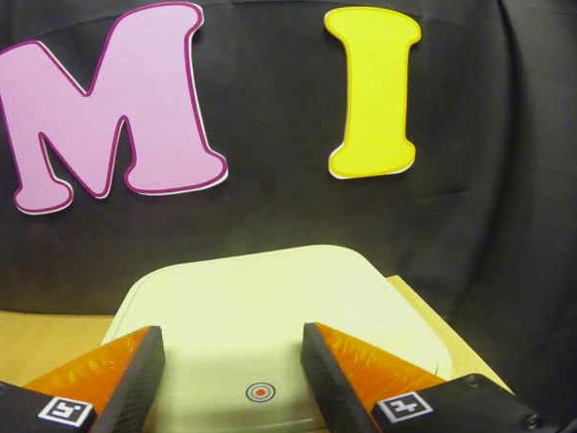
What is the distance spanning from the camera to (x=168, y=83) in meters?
0.340

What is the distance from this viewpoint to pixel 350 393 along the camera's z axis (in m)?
0.088

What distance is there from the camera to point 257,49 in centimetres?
34.6

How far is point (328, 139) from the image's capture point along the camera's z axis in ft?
1.421

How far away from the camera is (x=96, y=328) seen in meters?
0.530

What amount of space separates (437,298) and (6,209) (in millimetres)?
954

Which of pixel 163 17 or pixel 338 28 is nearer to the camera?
pixel 163 17

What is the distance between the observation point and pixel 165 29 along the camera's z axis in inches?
11.91

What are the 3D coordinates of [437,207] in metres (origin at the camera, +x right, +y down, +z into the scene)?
(0.295, -0.016, 0.558)

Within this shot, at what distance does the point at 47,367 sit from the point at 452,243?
88.3cm

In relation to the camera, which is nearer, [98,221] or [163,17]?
[163,17]

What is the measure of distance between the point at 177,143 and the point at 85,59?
18.9cm

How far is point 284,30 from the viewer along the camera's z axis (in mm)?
341

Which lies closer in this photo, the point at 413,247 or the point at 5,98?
the point at 5,98

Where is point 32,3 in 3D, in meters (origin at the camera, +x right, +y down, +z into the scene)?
(-0.341, -0.346, 0.215)

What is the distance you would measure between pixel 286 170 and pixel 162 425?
1.289 feet

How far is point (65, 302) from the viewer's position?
513 millimetres

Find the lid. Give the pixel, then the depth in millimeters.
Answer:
[248,306], 198 millimeters
